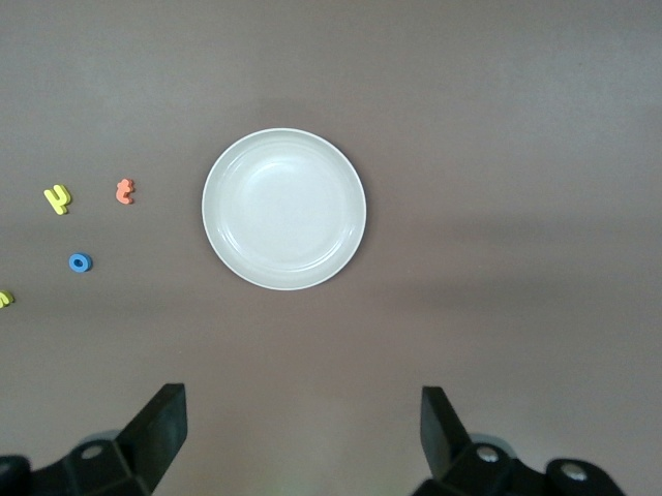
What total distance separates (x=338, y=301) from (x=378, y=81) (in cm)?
28.1

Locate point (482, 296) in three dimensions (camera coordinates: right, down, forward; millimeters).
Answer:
(201, 63, 539)

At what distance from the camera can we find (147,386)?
579mm

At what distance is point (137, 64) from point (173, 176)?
133 millimetres

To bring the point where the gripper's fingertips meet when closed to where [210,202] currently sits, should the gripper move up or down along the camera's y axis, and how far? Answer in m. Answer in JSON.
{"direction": "up", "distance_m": 0.118}

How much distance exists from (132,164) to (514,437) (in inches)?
25.98

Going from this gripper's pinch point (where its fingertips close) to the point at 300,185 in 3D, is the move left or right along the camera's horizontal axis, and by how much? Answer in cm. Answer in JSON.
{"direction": "left", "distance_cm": 3.0}

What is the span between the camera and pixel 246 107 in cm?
47.6

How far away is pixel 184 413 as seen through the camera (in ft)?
0.512

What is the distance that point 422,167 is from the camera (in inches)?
19.47

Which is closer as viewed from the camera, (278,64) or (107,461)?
(107,461)

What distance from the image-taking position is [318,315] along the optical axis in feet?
1.795

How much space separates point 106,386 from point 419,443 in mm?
472

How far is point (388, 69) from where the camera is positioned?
465 mm

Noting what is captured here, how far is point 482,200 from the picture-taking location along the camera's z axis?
505 mm

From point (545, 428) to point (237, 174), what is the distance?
22.64 inches

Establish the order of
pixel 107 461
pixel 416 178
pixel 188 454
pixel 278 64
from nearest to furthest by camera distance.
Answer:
pixel 107 461
pixel 278 64
pixel 416 178
pixel 188 454

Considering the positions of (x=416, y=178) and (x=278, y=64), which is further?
(x=416, y=178)

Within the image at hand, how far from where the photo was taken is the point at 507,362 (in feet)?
1.855

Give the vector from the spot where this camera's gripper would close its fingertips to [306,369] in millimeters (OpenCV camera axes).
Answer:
(-27, 111, 405)

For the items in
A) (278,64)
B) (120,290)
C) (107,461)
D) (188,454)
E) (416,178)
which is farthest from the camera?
(188,454)

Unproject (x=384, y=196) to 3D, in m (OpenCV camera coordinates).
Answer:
(0.064, -0.066, 0.504)

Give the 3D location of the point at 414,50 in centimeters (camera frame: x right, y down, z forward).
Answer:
(9.3, -23.1, 45.9)

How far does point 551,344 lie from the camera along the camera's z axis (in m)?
0.558

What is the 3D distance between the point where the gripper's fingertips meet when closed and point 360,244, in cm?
36.5

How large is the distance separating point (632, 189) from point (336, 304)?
0.405 m
